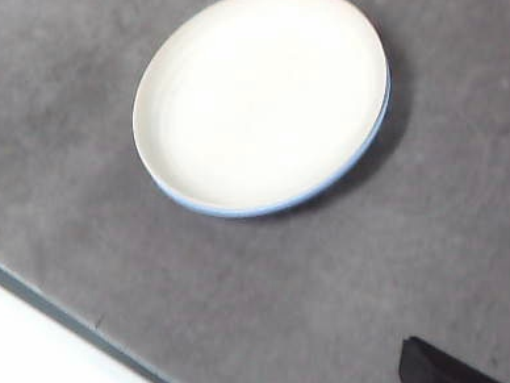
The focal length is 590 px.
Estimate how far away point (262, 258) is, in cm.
42.4
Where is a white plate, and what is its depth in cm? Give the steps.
Pixel: (260, 102)
Opposite edges: (144, 165), (377, 37)
Apparent size = sqrt((377 - 144)^2 + (165 - 37)^2) = 266 px
True size: about 20.1 cm
Depth = focal length * true size / apparent size = 590 * 20.1 / 266 = 44.6 cm
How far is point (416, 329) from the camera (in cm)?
36.0
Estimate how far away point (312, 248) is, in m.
0.41
